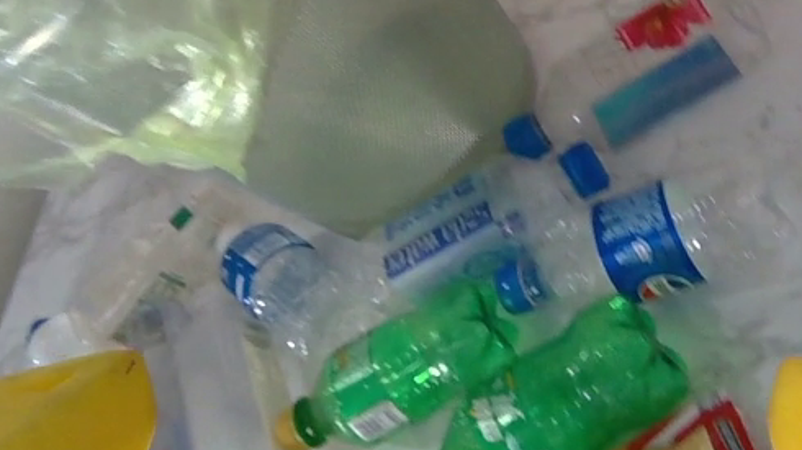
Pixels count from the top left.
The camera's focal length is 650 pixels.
To centre the green bottle @ (598, 383) in the photo, should the camera be panned right or left? Return JSON. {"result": "right"}
Suppose the green bottle @ (598, 383) gets nudged to the left in the picture; would it end up more centred? Return JSON. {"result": "yes"}
